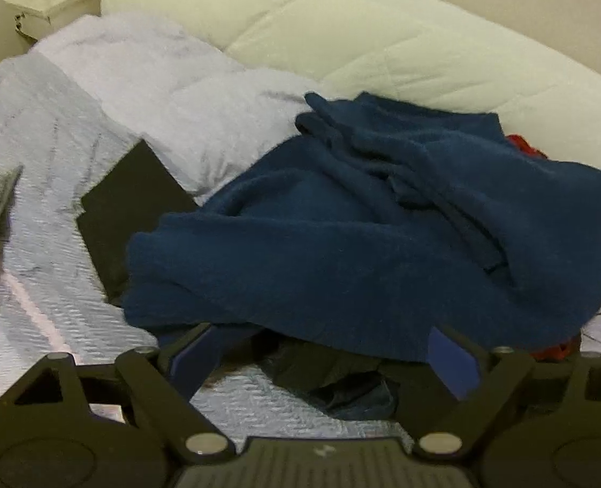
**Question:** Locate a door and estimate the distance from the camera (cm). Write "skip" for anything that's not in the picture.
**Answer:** skip

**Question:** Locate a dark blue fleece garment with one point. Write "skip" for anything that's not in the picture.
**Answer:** column 375, row 234

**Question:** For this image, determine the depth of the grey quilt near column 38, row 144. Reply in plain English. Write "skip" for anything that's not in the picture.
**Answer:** I'd estimate 59.2 cm.

